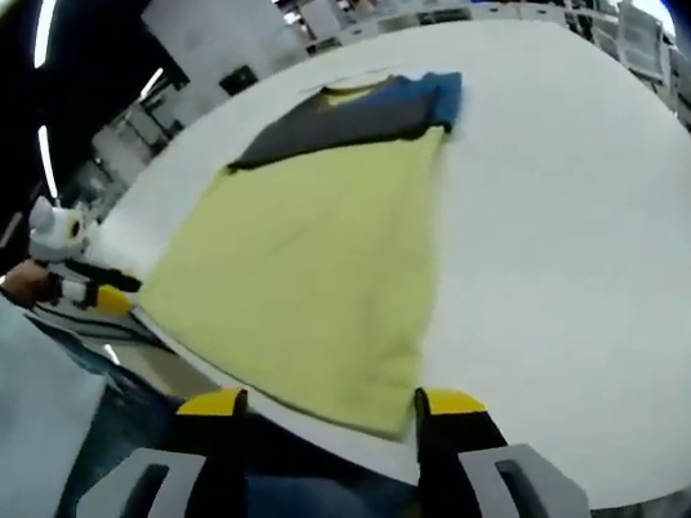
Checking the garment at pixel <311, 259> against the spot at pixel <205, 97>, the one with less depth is the garment at pixel <311, 259>.
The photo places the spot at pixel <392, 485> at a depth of 100 mm.
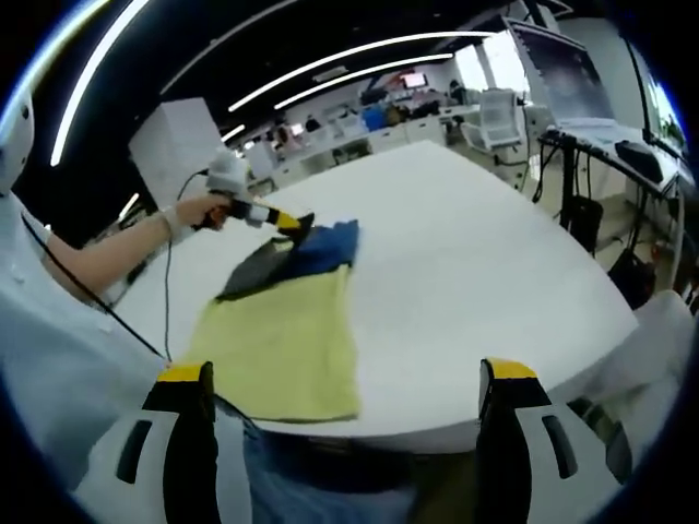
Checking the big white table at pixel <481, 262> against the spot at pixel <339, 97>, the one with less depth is the big white table at pixel <481, 262>.
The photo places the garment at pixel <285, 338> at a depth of 312 mm.
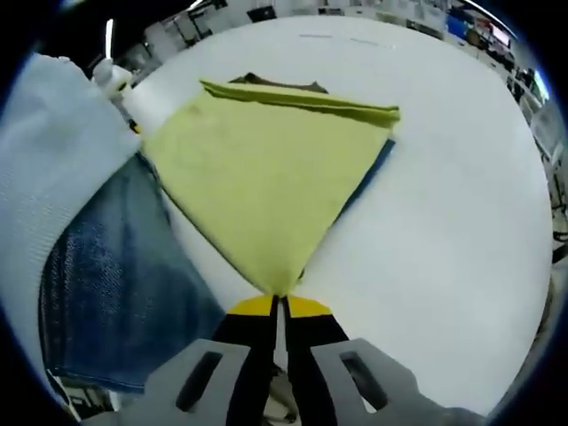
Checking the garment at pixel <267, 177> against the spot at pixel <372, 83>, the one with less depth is the garment at pixel <267, 177>.
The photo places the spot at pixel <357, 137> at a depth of 146 mm.
